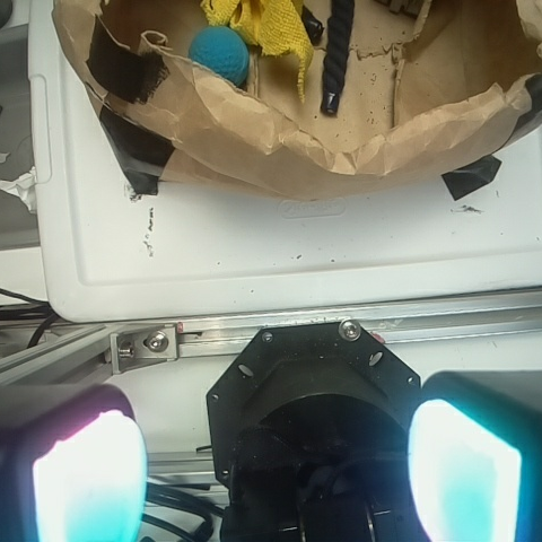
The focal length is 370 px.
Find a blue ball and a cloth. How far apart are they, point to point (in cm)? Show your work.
Blue ball: pixel (219, 54), depth ≈ 23.4 cm
Cloth: pixel (260, 25), depth ≈ 23.7 cm
Offset across the image ≈ 3.4 cm
Depth offset = 23.7 - 23.4 = 0.3 cm
Straight-line distance = sqrt(offset across the image^2 + depth offset^2) = sqrt(3.4^2 + 0.3^2) = 3.4 cm
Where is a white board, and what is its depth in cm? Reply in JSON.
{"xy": [315, 244], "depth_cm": 27.3}
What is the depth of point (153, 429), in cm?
27.1
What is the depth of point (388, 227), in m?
0.27
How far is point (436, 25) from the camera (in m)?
0.26
